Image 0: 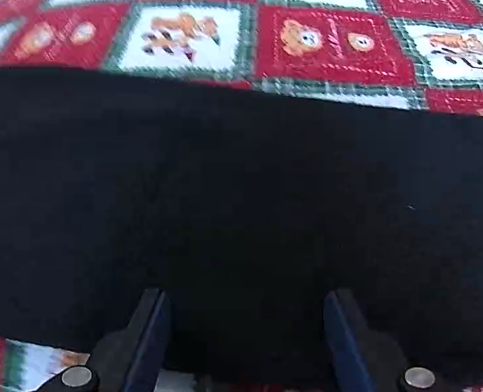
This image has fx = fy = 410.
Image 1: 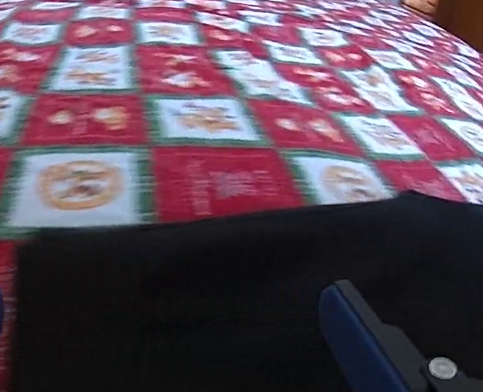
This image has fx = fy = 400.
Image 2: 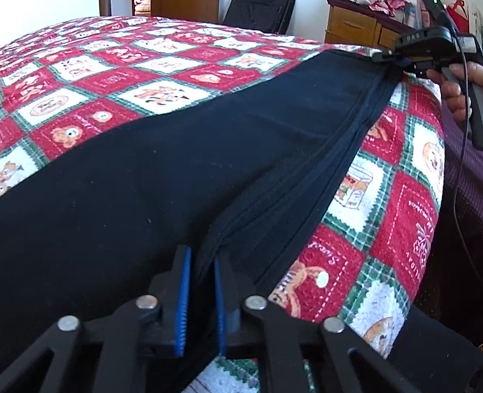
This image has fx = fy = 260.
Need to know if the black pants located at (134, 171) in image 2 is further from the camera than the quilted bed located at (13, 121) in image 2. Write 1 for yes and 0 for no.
0
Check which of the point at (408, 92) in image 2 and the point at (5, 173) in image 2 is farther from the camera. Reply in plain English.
The point at (408, 92) in image 2.
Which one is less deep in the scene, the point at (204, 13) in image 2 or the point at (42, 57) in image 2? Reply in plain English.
The nearer one is the point at (42, 57) in image 2.
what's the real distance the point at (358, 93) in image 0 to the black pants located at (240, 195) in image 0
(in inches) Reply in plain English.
I'd say 3.8 inches.
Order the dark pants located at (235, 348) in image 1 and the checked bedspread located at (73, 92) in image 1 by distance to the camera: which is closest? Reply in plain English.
The dark pants are closer.
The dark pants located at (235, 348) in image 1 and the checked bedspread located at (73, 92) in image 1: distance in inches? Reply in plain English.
It's about 11.0 inches.
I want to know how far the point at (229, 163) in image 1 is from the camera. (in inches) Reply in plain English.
Somewhere near 11.0 inches.
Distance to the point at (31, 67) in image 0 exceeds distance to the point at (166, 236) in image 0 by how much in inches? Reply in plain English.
Close to 2.7 inches.
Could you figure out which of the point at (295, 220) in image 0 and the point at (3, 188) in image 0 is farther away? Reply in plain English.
The point at (3, 188) in image 0 is further away.
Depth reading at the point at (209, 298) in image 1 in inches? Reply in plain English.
About 6.6 inches from the camera.
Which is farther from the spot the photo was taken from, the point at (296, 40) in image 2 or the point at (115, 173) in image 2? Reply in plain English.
The point at (296, 40) in image 2, by depth.
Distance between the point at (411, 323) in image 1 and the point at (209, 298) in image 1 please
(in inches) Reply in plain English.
Straight line: 4.3 inches.
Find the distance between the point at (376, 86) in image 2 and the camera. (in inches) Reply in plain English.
10.2 inches, roughly.
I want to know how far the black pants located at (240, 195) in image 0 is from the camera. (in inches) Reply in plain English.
I'd estimate 6.2 inches.
